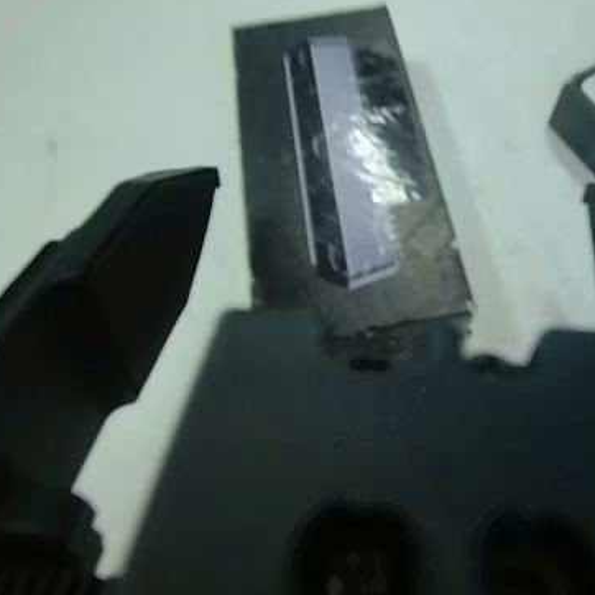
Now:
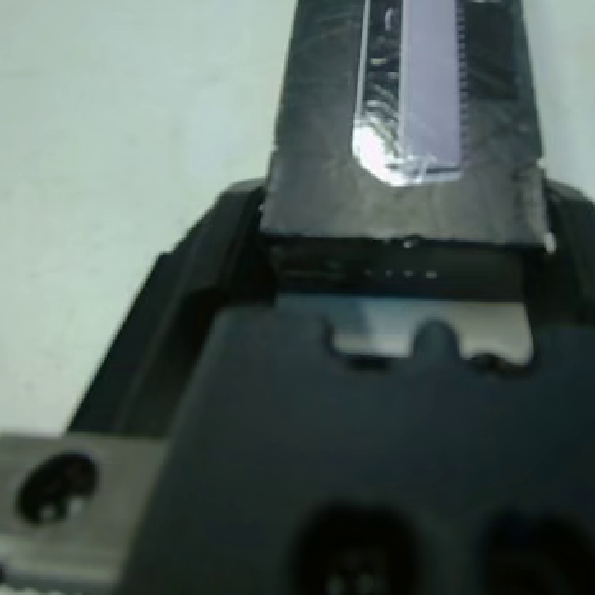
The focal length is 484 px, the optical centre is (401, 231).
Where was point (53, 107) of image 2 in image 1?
[112, 172]
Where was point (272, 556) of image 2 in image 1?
on the gripper
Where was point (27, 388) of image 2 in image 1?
hidden
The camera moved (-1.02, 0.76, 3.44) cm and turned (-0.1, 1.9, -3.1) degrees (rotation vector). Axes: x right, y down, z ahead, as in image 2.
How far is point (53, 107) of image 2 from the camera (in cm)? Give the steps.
In image 1: (112, 172)
Lens distortion: small
With the camera's turn undone = (112, 172) rotated by (0.1, -1.9, 3.1) degrees = (93, 154)
Shift in y = 154 − 107 = 47 px
Pixels from centre = 154 − 231 = -77 px
Depth = (focal length × move down − pixels from centre × move ahead) / shift = (484 × 0.76 − (-77) × 3.44) / 47 = (367.84 − (-264.88)) / 47 = 632.72 / 47 = 13.5 cm
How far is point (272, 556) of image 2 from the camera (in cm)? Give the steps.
In image 1: it moves with the camera, so can't triangulate
Estimated depth ≈ 3.8 cm
